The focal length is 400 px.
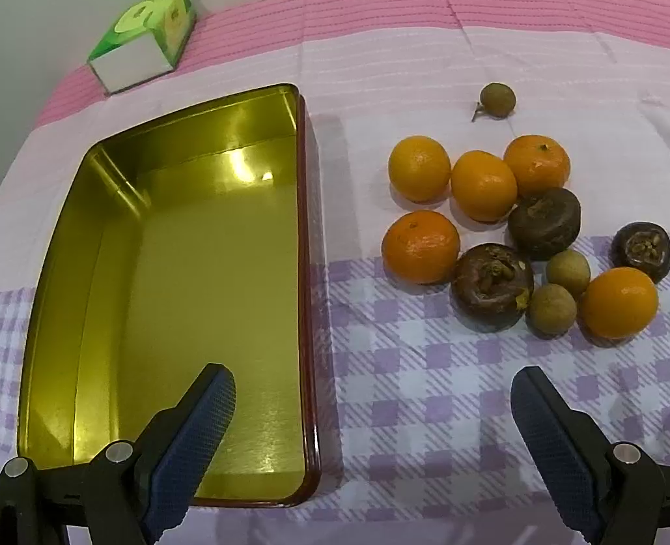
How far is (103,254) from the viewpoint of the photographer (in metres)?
0.266

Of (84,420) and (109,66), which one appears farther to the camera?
(109,66)

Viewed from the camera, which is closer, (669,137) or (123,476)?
(123,476)

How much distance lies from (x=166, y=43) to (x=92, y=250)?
253 mm

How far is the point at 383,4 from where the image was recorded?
0.363 meters

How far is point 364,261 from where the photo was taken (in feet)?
0.730

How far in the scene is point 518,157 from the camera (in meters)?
0.203

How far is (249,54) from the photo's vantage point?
360mm

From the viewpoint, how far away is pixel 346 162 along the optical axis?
0.261 meters

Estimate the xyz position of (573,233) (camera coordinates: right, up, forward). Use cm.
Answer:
(12.0, 1.9, 17.6)

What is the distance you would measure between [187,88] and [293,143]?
6.68 inches

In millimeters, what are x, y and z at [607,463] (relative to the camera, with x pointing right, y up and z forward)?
(55, -41, 62)

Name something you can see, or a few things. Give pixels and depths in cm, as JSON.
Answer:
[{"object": "empty gold tin", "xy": [64, 274], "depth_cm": 22.6}, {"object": "stem", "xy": [477, 111], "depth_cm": 25.8}]

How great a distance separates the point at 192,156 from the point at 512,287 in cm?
24.4

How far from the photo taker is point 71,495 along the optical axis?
0.061 meters

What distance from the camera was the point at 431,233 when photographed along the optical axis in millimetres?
189

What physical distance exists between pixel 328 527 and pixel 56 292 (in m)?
0.214

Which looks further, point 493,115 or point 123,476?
point 493,115
